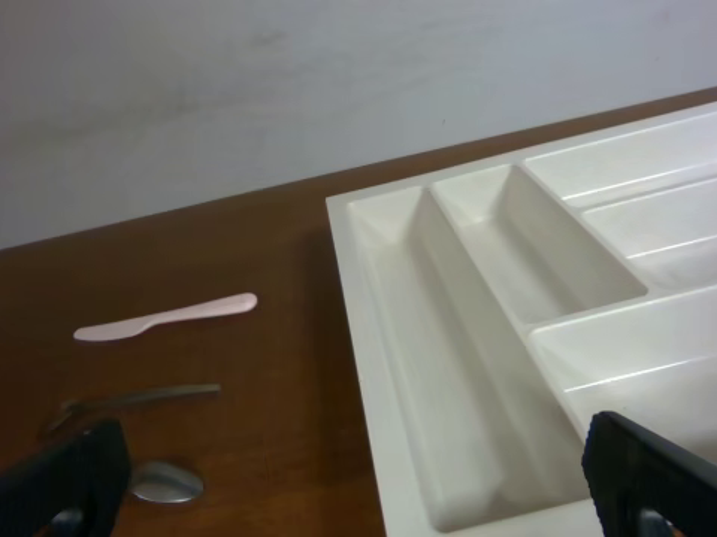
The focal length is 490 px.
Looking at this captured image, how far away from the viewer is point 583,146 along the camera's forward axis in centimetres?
42.8

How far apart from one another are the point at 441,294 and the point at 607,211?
136mm

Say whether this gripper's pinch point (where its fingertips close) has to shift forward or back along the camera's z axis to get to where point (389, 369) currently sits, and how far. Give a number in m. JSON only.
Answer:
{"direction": "forward", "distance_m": 0.171}

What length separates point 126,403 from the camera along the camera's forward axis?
0.351m

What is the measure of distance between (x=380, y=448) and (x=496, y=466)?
0.076m

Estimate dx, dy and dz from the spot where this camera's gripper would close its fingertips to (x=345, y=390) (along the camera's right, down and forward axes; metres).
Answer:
(-0.008, 0.046, 0.225)

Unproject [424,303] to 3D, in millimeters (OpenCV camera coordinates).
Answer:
(52, 27, 378)

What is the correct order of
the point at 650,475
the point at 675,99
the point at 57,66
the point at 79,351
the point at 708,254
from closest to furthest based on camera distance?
the point at 650,475, the point at 708,254, the point at 79,351, the point at 57,66, the point at 675,99

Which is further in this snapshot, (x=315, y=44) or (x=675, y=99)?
(x=675, y=99)

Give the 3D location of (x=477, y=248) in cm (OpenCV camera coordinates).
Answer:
(10.3, -1.7, 42.0)

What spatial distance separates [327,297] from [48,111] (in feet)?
1.332

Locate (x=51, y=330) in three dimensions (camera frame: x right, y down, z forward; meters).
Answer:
(-0.287, 0.058, 0.451)

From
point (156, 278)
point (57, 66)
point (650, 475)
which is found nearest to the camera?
point (650, 475)

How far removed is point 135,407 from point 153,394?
0.015m

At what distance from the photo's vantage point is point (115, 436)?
9.2cm

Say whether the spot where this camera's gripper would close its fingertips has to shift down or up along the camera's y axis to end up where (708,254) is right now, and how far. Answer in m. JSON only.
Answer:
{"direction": "up", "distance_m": 0.044}

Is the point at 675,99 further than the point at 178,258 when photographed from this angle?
Yes

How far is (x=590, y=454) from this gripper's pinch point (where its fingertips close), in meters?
0.046

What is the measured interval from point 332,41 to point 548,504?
48.6cm

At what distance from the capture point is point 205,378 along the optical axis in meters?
0.357

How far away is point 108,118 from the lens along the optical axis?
55.3 centimetres

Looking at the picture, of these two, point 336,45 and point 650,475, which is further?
point 336,45

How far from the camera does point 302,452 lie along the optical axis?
0.288m

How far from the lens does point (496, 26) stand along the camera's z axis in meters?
0.538

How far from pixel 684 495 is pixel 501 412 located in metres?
0.227

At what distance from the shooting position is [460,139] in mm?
601

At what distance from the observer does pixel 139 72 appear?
531 mm
